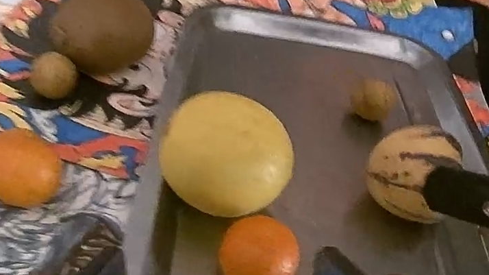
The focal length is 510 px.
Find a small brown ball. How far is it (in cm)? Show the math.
Location: (55, 75)
Endpoints: (47, 99), (59, 53)
Span in the image = sqrt((59 - 47)**2 + (99 - 53)**2) = 48 px
True span ~ 2.6 cm
Depth = focal length * true span / span in the image = 510 * 2.6 / 48 = 27.6 cm
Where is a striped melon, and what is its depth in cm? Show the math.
Location: (411, 173)
Endpoints: (393, 214), (428, 125)
Span in the image = sqrt((428 - 393)**2 + (214 - 125)**2) = 96 px
True span ~ 4.8 cm
Depth = focal length * true span / span in the image = 510 * 4.8 / 96 = 25.5 cm
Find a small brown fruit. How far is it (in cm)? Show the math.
Location: (373, 99)
Endpoints: (367, 121), (379, 80)
Span in the image = sqrt((379 - 367)**2 + (121 - 80)**2) = 43 px
True span ~ 2.7 cm
Depth = focal length * true span / span in the image = 510 * 2.7 / 43 = 32.0 cm
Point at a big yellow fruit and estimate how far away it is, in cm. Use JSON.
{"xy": [226, 162], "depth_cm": 21.4}
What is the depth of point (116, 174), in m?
0.25
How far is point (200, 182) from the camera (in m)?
0.22
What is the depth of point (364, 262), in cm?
23.4
